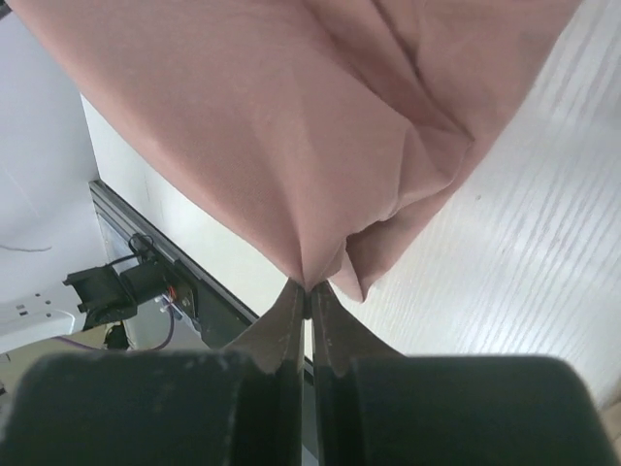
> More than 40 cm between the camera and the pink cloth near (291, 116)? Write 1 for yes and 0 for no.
0
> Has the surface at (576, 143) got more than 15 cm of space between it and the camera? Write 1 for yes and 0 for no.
1
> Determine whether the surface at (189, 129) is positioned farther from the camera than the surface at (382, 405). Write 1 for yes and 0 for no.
1
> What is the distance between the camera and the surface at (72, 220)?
81.3 cm.
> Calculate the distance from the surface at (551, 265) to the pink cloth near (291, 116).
17.9 cm.
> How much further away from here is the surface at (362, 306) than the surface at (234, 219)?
19.6 cm.
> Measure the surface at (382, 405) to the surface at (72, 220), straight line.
94.6 cm.
